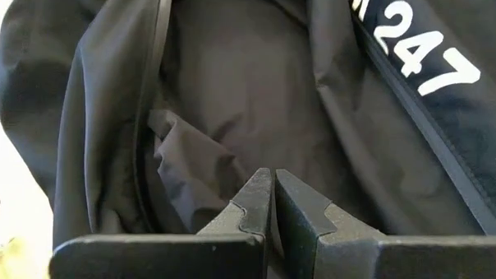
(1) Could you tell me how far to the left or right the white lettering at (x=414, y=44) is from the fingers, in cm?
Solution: 10.1 right
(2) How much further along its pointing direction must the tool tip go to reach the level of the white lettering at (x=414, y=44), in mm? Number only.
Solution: 90
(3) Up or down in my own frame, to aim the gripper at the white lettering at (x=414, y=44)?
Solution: up
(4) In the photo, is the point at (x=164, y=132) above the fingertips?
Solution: yes
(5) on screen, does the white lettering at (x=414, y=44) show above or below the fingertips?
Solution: above
